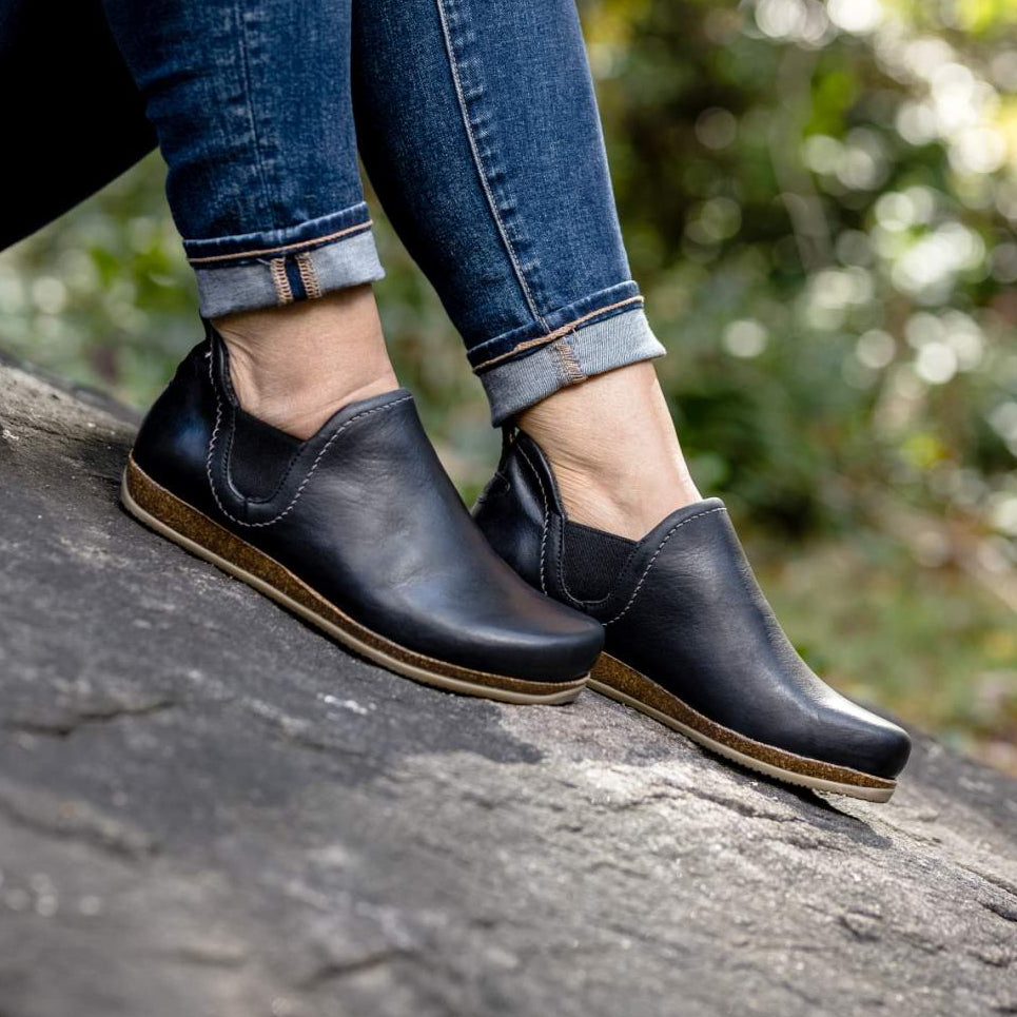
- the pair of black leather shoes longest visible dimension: 0.428 meters
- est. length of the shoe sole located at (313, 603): 0.251 meters
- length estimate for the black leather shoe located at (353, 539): 0.258 meters
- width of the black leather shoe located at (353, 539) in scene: 0.115 meters
